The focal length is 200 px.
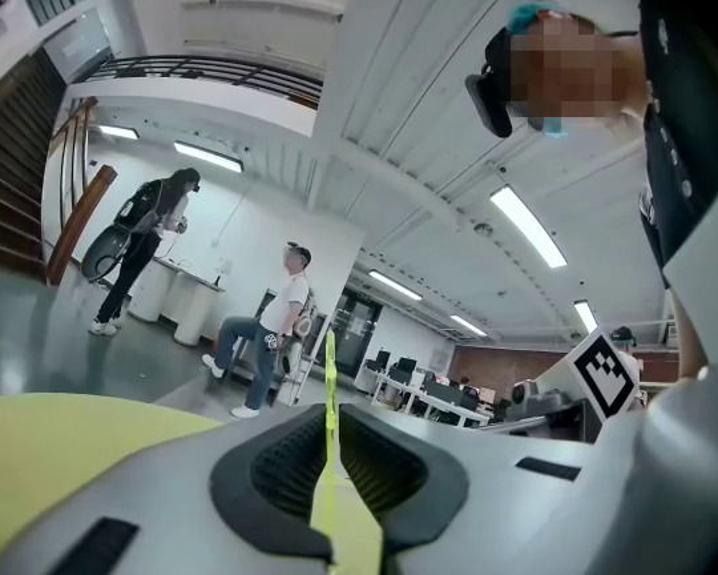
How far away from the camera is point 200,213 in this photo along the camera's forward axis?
2.21m

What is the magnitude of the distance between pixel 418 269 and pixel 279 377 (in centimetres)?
284.7

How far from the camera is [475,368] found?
4.82 m

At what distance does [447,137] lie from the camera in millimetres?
1445

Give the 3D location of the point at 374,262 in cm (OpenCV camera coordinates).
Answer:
(28.8, -46.2, 376.9)

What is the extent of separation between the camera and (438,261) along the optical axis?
311.8 centimetres

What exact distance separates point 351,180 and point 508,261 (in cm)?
222.8

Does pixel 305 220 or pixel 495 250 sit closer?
pixel 495 250

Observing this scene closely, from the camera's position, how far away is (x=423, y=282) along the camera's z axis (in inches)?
155.54

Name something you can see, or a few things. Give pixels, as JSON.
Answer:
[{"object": "star stick", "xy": [330, 369]}]

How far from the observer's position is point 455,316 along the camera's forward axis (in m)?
4.09

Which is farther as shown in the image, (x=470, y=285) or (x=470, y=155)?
(x=470, y=285)

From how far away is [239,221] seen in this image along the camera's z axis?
2395 millimetres

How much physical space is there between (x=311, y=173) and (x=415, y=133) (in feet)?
4.44

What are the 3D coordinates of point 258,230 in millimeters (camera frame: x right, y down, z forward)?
(-1327, -789, 2466)

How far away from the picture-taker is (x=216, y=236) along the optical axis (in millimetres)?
2247

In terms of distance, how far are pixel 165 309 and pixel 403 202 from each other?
3207 millimetres

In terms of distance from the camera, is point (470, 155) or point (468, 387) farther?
point (468, 387)
